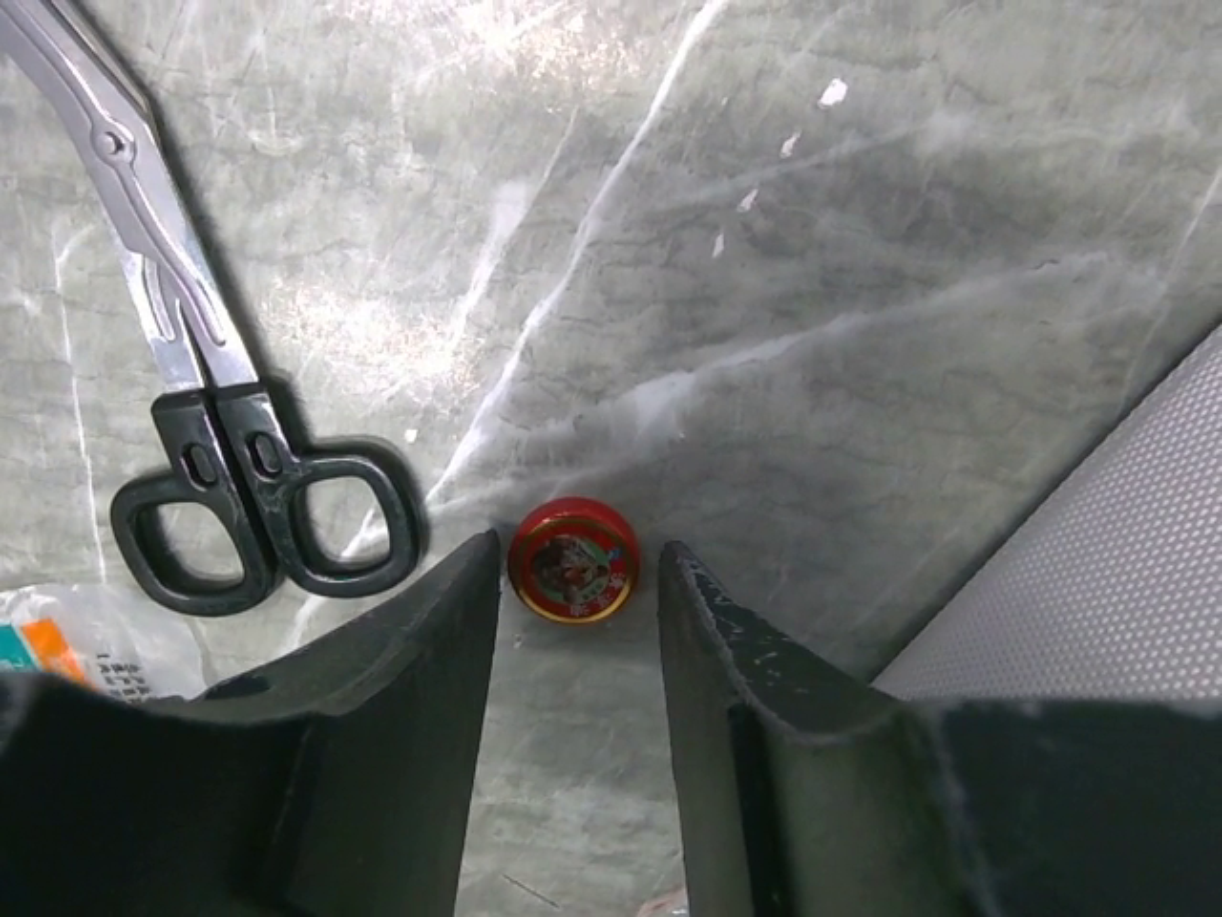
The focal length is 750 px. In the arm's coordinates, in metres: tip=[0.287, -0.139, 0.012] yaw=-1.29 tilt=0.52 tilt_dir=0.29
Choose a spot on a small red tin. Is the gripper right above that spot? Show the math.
Small red tin: at (575, 554)
Where the gripper would land: (578, 552)
Error right in the picture ≈ 0.000 m
Error up in the picture ≈ 0.000 m
Picture right, in the arm's axes = (cos(yaw), sin(yaw)) = (cos(-1.29), sin(-1.29)) = (0.277, -0.961)
Picture up, in the arm's axes = (-sin(yaw), cos(yaw)) = (0.961, 0.277)
Move = error right * picture right + error up * picture up = 0.000 * (0.277, -0.961) + 0.000 * (0.961, 0.277) = (0.000, 0.000) m
Target = tip + move = (0.287, -0.139) + (0.000, 0.000) = (0.287, -0.139) m
Distance to move = sqrt(0.000^2 + 0.000^2) = 0.000 m
Lined up (within 0.02 m)? 0.000 < 0.02, so yes
